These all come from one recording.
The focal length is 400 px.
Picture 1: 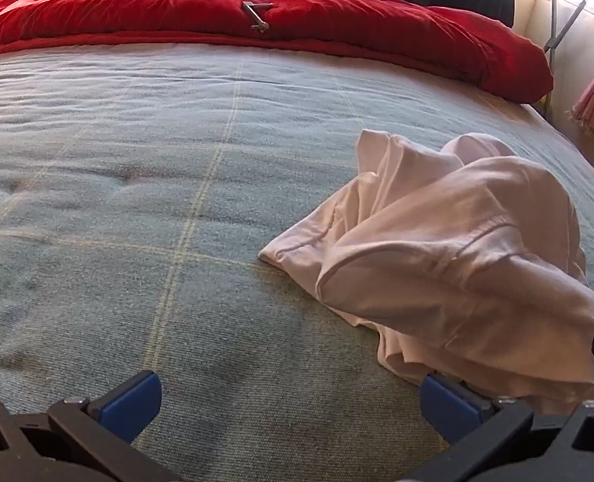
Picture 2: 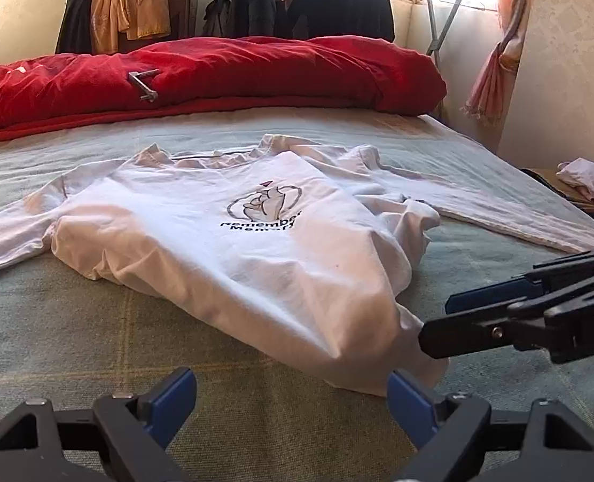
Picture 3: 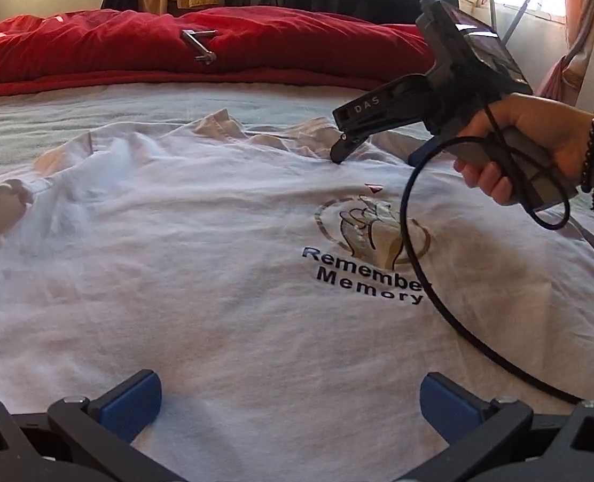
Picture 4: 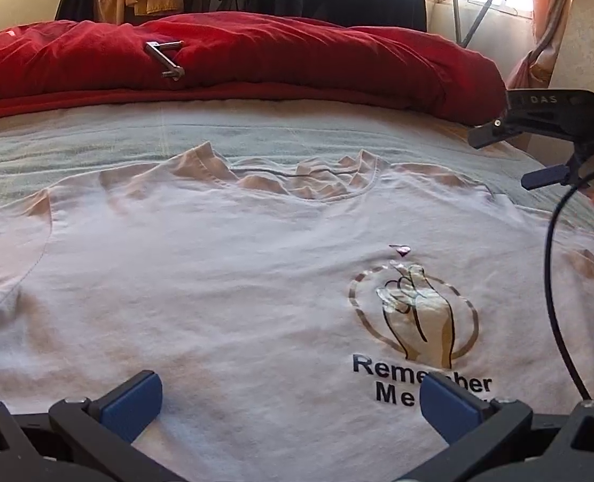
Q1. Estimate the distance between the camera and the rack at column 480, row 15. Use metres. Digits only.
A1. 1.899

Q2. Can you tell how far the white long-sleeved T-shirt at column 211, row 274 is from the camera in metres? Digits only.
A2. 0.216

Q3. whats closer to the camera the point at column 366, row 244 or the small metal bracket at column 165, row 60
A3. point at column 366, row 244

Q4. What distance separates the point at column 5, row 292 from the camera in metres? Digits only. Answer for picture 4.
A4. 0.167

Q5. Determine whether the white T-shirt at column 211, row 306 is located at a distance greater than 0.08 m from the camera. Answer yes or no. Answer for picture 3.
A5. yes

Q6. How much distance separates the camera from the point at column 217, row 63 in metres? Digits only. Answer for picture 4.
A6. 0.599

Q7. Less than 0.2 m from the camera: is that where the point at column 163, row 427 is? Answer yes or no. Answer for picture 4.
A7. yes

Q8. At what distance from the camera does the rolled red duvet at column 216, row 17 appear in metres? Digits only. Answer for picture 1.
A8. 0.749

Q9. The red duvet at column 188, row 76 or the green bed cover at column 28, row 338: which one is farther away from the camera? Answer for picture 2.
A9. red duvet

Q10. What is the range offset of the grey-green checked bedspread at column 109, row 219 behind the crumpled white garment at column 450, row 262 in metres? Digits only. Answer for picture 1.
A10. 0.108

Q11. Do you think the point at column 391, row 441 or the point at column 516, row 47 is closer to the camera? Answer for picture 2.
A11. point at column 391, row 441

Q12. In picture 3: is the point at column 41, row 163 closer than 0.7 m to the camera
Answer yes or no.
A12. yes

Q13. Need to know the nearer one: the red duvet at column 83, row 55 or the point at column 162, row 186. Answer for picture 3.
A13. point at column 162, row 186

